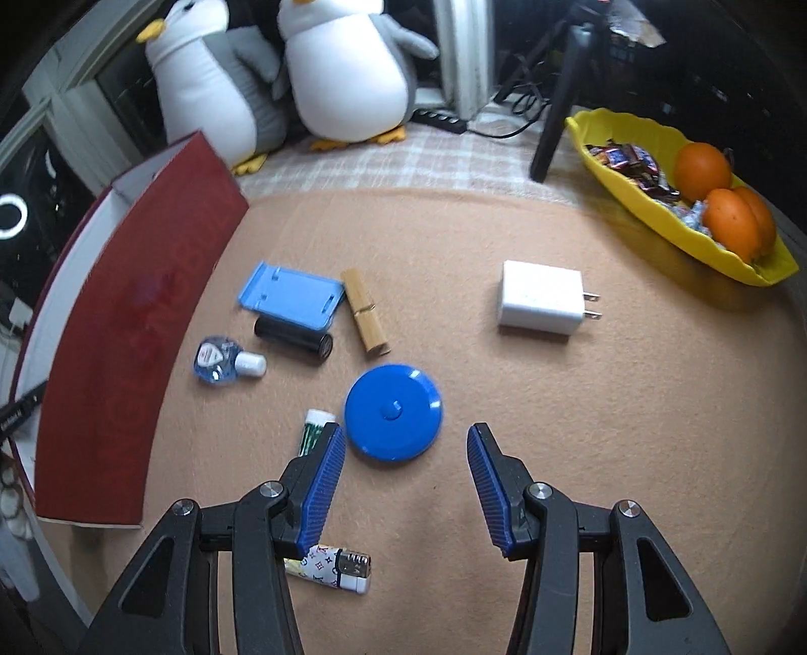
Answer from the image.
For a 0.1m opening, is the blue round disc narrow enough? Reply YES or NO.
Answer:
YES
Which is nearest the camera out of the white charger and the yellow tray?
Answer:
The white charger
